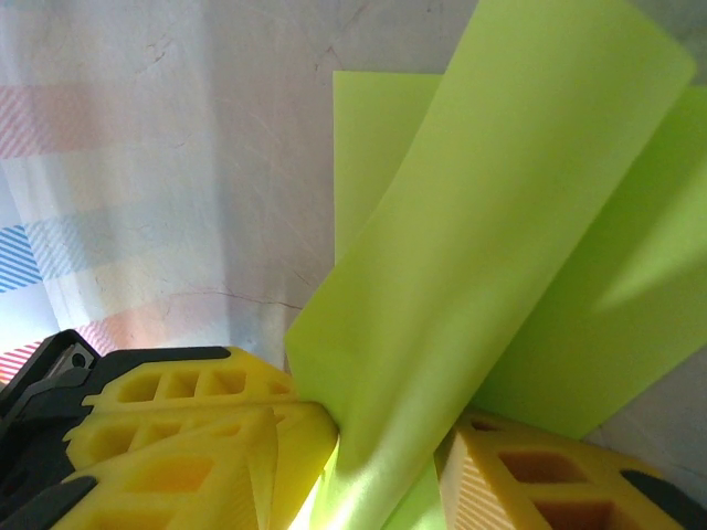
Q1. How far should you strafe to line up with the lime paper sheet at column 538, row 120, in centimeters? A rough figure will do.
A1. 2cm to the right

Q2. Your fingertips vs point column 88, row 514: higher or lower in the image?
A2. higher

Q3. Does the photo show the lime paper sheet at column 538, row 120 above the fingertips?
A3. yes

